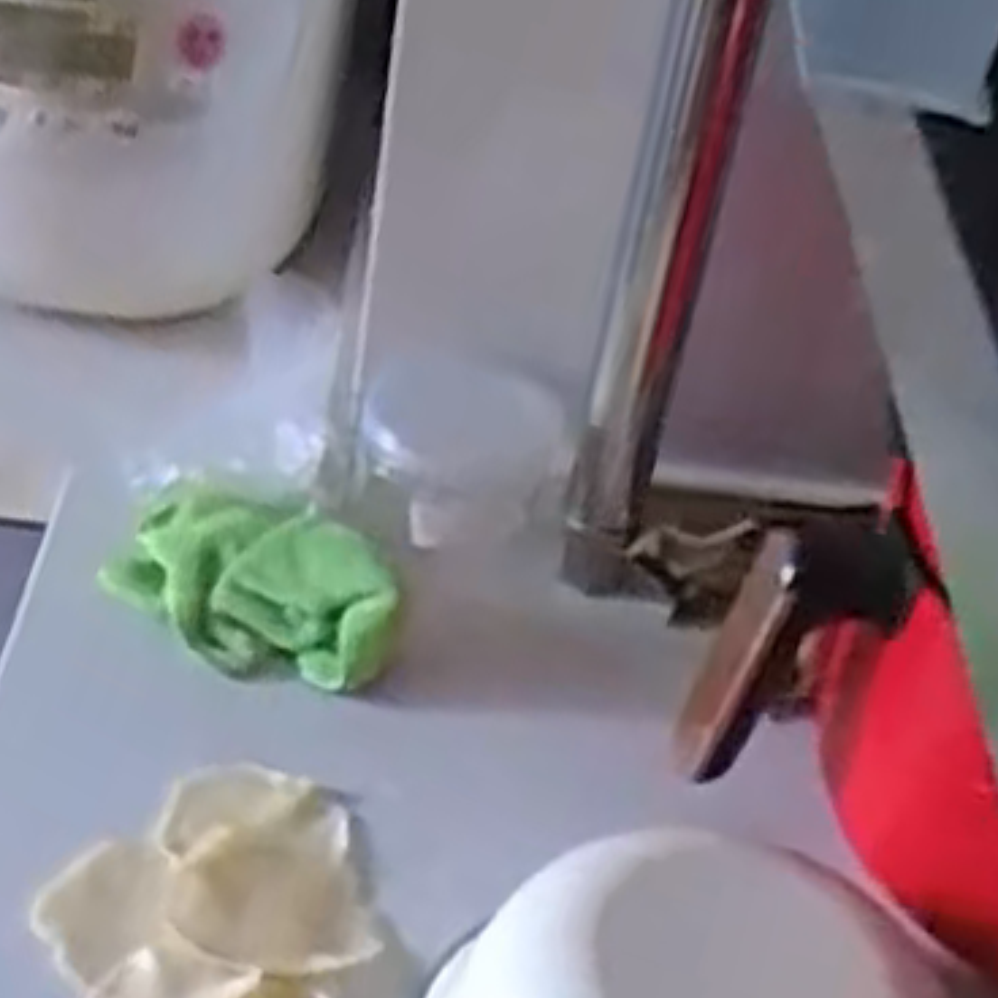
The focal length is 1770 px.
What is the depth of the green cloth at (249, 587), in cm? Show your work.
Edge pixels: (145, 506), (386, 666)
Physical span: about 12.9 cm
Span in the image = sqrt((386 - 145)^2 + (666 - 506)^2) = 289 px
Depth = focal length * physical span / span in the image = 1770 * 12.9 / 289 = 79.0 cm
